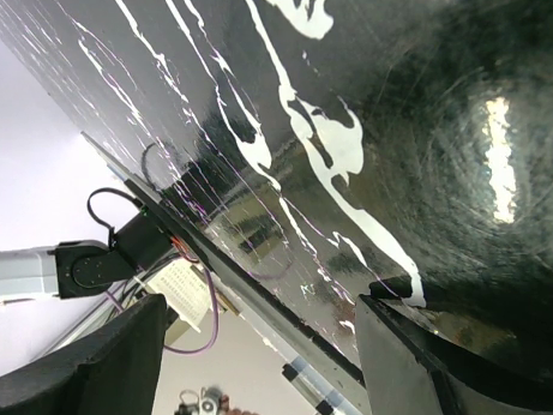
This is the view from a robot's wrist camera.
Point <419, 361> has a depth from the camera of 3.5 inches.
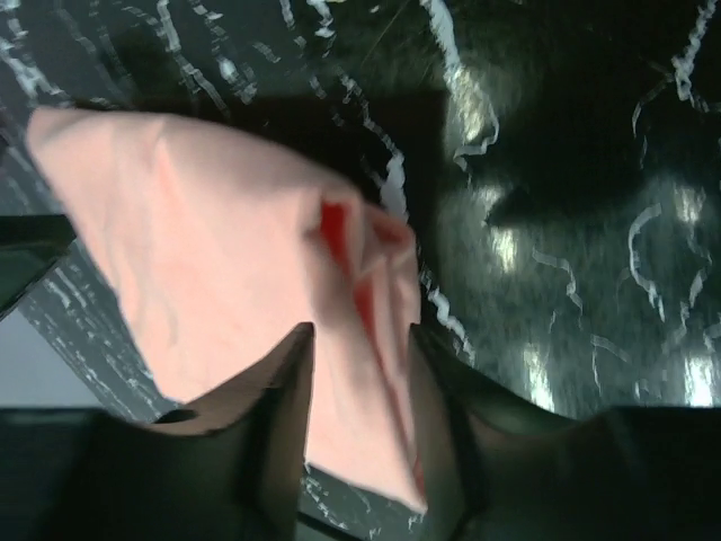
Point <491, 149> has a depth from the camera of 5.5 inches.
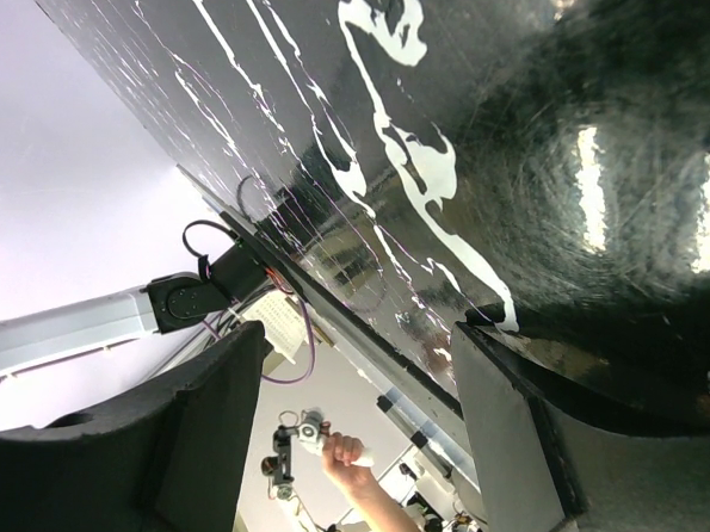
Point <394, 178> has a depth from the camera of 4.2 inches.
